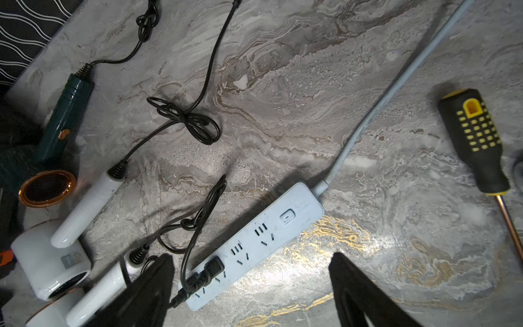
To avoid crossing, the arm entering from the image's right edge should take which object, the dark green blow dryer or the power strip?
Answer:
the power strip
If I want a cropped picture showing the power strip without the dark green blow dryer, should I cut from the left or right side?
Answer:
left
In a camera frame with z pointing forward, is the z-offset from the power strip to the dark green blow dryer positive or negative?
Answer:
positive
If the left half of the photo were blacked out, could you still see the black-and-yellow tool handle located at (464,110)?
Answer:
yes
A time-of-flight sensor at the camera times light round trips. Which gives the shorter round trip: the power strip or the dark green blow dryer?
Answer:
the power strip
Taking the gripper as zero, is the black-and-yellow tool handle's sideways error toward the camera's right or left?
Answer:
right
